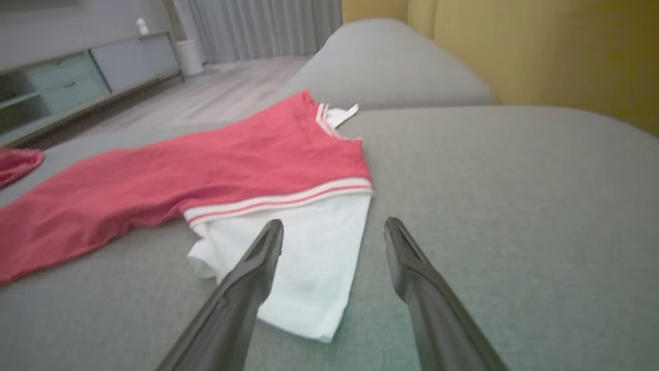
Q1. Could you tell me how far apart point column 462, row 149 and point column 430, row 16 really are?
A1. 1.527 m

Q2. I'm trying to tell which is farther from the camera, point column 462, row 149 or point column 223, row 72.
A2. point column 223, row 72

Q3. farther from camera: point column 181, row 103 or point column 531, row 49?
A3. point column 181, row 103

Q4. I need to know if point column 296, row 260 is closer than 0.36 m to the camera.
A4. yes

